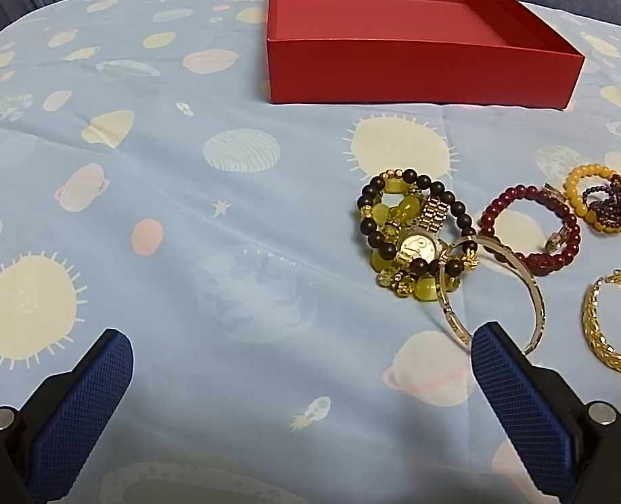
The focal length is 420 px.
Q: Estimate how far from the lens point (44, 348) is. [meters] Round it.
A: approx. 0.16 meters
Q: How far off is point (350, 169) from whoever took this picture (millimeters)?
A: approx. 232 millimeters
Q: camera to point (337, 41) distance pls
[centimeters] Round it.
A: approx. 23 centimeters
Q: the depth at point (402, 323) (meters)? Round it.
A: approx. 0.17 meters
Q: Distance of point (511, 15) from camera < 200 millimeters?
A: no
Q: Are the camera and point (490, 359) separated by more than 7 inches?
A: no
